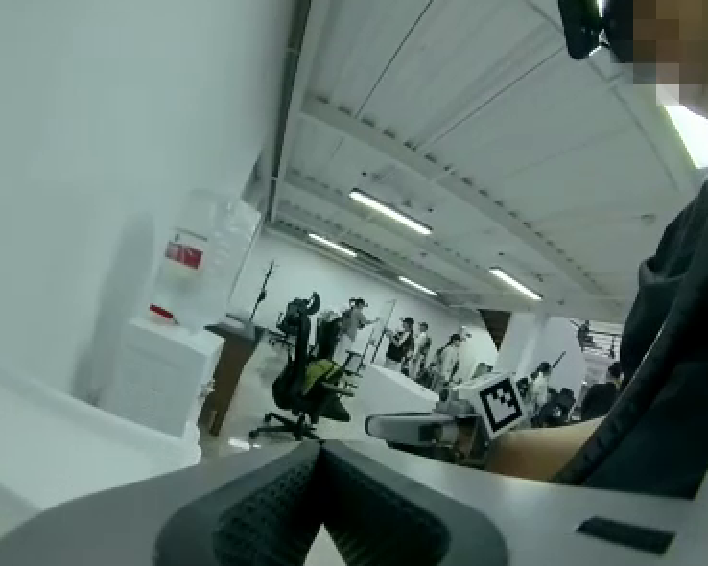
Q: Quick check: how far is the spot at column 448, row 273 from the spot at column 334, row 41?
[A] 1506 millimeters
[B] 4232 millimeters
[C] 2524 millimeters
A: B
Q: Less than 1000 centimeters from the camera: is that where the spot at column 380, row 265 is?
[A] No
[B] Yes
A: B
